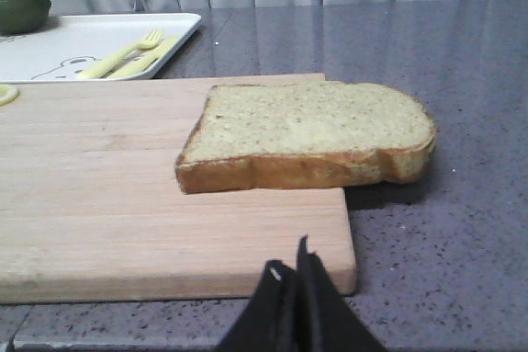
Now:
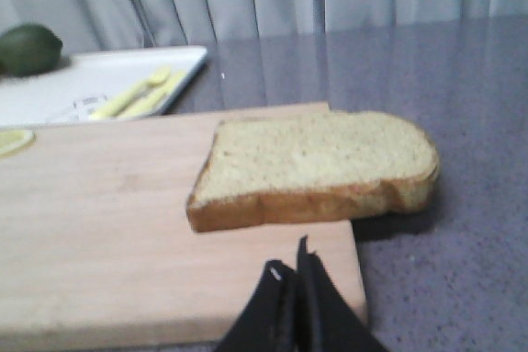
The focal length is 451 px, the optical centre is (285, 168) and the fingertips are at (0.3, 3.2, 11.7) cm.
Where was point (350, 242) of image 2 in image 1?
[342, 208]
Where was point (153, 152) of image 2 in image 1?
[142, 113]
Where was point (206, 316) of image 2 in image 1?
[191, 274]
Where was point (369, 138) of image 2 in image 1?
[365, 109]
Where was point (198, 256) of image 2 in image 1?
[186, 216]
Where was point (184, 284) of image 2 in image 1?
[170, 242]
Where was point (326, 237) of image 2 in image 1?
[318, 203]
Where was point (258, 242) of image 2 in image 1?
[248, 204]
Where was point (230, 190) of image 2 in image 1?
[222, 152]
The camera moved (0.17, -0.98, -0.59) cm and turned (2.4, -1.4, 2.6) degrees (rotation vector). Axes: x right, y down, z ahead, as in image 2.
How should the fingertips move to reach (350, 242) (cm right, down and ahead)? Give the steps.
Same point in image 1: (342, 208)
Lens distortion: small
With the camera's turn undone = (342, 208) rotated by (-2.4, 1.4, -2.6) degrees = (356, 224)
Disparity in y = 224 - 242 = -18 px
Pixels from centre = 224 - 168 = 56 px
Depth = (focal length · move down - pixels from centre · move ahead) / disparity = (451 · (-0.98) - 56 · (-0.59)) / (-18) = (-441.98 - (-33.04)) / (-18) = -408.94 / (-18) = 22.7 cm
Right of the camera = (x - centre x) · depth / focal length = (350 - 285) · 22.7 / 451 = 3.3 cm
Down from the camera = (y - centre y) · depth / focal length = (242 - 168) · 22.7 / 451 = 3.7 cm
From the fingertips = (right, down, depth) - fingertips = (3.3, 3.7, 22.7) - (0.3, 3.2, 11.7) = (3.0, 0.5, 11.0) cm
Between the fingers? no
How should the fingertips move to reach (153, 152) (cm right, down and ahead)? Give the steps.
Same point in image 1: (142, 113)
Lens distortion: small
With the camera's turn undone = (142, 113) rotated by (-2.4, 1.4, -2.6) degrees = (153, 139)
Disparity in y = 139 - 152 = -13 px
Pixels from centre = 139 - 168 = -29 px
Depth = (focal length · move down - pixels from centre · move ahead) / disparity = (451 · (-0.98) - (-29) · (-0.59)) / (-13) = (-441.98 - 17.11) / (-13) = -459.09 / (-13) = 35.3 cm
Right of the camera = (x - centre x) · depth / focal length = (153 - 285) · 35.3 / 451 = -10.3 cm
Down from the camera = (y - centre y) · depth / focal length = (152 - 168) · 35.3 / 451 = -1.3 cm
From the fingertips = (right, down, depth) - fingertips = (-10.3, -1.3, 35.3) - (0.3, 3.2, 11.7) = (-10.6, -4.5, 23.6) cm
Between the fingers? no
